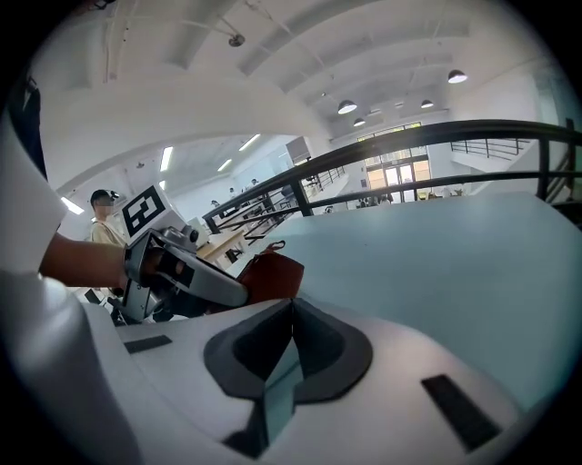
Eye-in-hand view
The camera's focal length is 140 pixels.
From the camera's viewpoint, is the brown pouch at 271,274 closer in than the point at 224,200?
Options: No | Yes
Yes
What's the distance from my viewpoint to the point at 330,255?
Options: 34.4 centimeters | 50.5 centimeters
34.4 centimeters
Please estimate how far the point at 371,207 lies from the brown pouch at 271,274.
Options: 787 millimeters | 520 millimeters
520 millimeters
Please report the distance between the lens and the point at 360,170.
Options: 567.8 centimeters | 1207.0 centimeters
567.8 centimeters
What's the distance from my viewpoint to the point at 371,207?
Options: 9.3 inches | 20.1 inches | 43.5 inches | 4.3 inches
20.1 inches
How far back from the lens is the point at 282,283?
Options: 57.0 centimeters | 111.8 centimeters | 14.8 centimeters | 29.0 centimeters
14.8 centimeters
